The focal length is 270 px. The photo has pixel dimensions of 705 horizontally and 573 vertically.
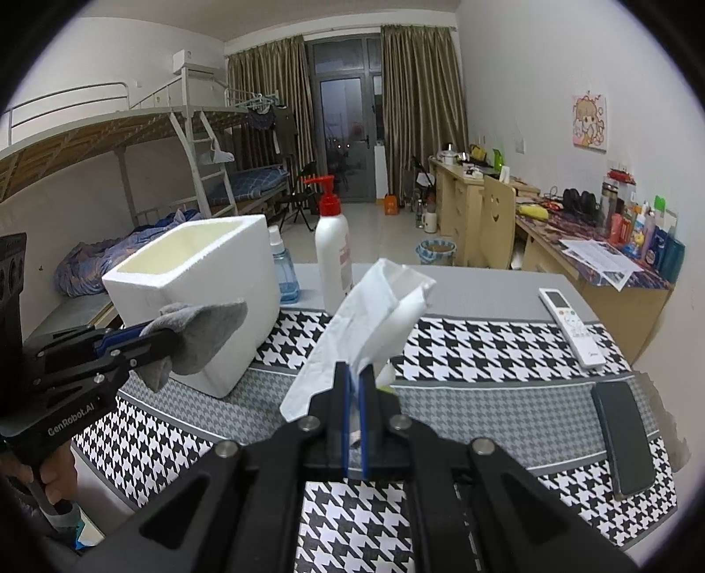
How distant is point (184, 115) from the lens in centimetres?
132.5

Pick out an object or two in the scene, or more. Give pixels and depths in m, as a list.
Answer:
- table (485, 414): 0.240 m
- white tissue (366, 309): 0.115 m

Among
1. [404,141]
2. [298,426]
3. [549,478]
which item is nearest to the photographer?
[298,426]

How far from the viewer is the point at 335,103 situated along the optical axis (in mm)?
3041

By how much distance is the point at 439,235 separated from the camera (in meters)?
2.581

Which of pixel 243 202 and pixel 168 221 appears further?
pixel 243 202

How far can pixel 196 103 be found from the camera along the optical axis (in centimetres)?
233.9

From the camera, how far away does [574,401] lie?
22.4cm

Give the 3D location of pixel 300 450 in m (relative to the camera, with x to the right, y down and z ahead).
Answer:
(-0.014, 0.041, 0.065)

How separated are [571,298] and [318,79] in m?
4.050

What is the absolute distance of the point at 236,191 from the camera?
284.6 cm

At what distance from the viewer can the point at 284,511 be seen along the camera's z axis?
42 mm

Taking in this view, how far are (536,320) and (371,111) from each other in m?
3.760

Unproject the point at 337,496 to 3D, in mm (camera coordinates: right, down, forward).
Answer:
(-14, 168, 186)

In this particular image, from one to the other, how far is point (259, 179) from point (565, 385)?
3553mm

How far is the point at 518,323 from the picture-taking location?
0.352 metres

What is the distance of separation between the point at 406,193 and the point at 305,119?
174.1 cm

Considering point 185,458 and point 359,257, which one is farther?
point 359,257
